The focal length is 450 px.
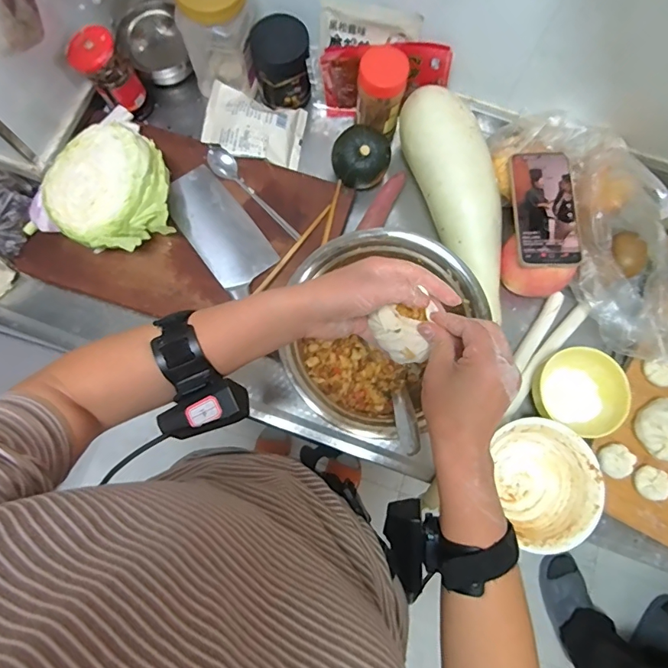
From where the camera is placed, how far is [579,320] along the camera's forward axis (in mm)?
643

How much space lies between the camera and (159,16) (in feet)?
2.280

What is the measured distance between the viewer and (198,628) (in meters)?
0.234

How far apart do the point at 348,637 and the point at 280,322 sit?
22.0 cm

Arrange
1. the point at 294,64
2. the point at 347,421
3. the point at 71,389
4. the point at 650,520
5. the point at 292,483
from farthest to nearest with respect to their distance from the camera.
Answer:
the point at 294,64 > the point at 650,520 > the point at 347,421 > the point at 292,483 > the point at 71,389

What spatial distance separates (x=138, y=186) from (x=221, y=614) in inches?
19.30

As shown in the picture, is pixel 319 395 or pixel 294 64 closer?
pixel 319 395

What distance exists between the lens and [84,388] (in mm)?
350

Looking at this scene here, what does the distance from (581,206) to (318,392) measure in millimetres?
441

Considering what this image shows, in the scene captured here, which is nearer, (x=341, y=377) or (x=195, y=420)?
(x=195, y=420)

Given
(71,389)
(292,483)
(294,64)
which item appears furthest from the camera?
(294,64)

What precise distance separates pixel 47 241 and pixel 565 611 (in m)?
1.525

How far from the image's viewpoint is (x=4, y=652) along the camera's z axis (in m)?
0.181

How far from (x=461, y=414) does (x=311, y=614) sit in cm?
16.7

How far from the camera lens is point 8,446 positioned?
274mm

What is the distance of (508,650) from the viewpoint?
317mm

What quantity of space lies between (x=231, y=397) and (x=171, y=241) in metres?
0.361

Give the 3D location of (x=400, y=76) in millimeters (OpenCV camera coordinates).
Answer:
(88, -340, 595)

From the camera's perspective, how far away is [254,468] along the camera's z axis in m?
0.437

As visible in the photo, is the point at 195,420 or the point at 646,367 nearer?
the point at 195,420

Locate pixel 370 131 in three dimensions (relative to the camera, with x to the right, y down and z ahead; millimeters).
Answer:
(51, -287, 640)

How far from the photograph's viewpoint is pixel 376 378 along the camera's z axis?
59.7 cm

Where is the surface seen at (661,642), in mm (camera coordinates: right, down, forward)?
(957, 901, 1320)
